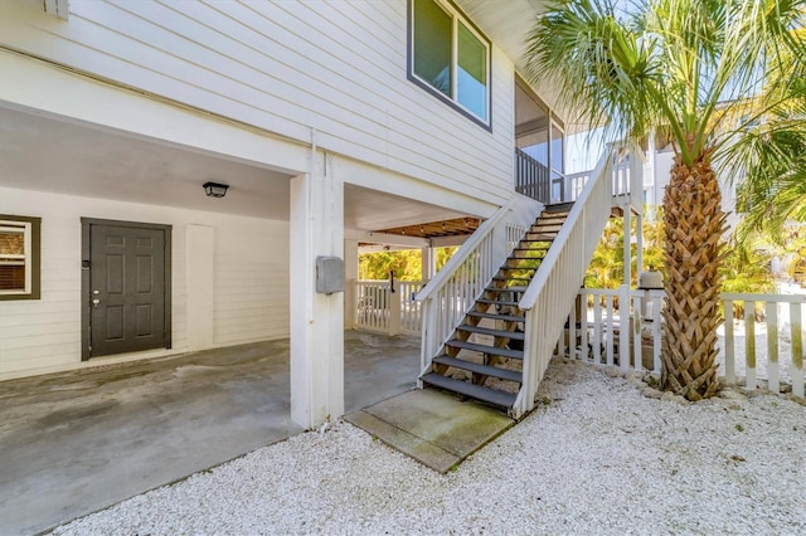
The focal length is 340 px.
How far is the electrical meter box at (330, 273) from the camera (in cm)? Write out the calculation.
Endpoints: (329, 256), (329, 294)
Actual size ≈ 35.7 cm
Apparent size = 294 − 256 = 38 px
Distance = focal length × actual size / apparent size = 340 × 35.7 / 38 = 319.4 cm
